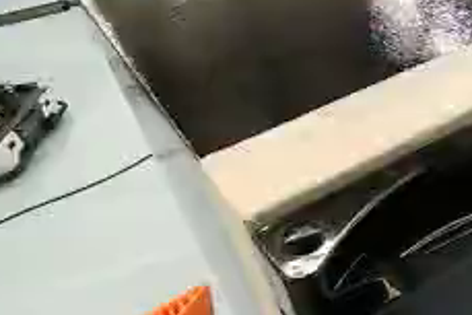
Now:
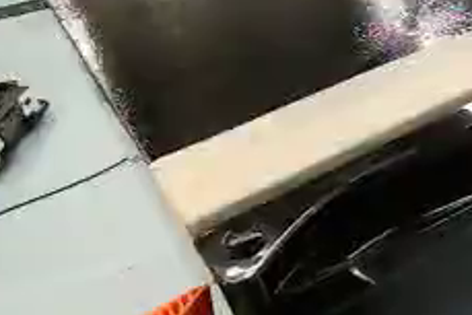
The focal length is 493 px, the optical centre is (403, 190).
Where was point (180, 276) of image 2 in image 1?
[198, 276]
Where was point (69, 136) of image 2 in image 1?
[86, 138]
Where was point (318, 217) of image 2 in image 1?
[373, 213]
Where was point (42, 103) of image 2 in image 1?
[60, 105]
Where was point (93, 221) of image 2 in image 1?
[111, 221]
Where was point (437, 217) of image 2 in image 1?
out of view
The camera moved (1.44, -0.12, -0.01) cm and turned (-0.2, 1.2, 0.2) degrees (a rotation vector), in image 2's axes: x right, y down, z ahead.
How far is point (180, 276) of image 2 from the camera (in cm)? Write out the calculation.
In image 1: (198, 276)
Lens distortion: small
Without the rotation = (198, 276) rotated by (0.2, -1.2, -0.2) degrees = (186, 276)
Parallax in x = 186 - 180 = 6 px, too small to triangulate
Depth by eye ≈ 121.8 cm
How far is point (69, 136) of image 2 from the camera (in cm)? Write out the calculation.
In image 1: (86, 138)
Lens distortion: small
Without the rotation = (86, 138) rotated by (0.2, -1.2, -0.2) degrees = (71, 137)
Parallax in x = 71 - 69 = 2 px, too small to triangulate
Depth by eye ≈ 183.2 cm
